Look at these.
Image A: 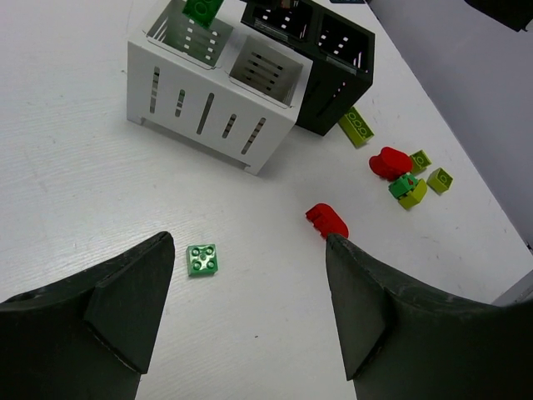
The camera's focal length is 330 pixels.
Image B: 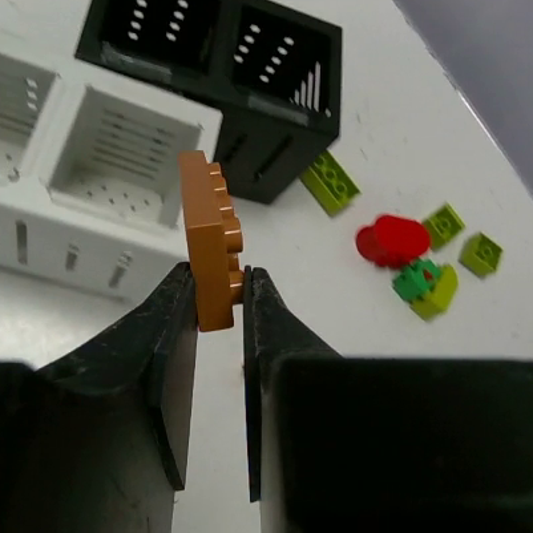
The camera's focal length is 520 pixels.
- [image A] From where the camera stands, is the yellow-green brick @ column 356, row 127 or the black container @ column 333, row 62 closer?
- the black container
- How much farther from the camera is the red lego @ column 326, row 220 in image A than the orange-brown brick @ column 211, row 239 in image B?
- 12.2 in
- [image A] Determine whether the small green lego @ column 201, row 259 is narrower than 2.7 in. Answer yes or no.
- yes
